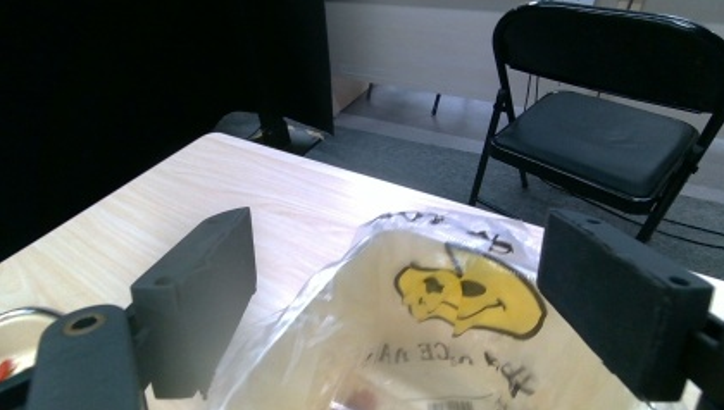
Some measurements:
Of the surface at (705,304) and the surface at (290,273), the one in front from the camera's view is the surface at (705,304).
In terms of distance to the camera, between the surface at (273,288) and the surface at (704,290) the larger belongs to the surface at (273,288).
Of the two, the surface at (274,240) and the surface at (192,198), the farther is the surface at (192,198).
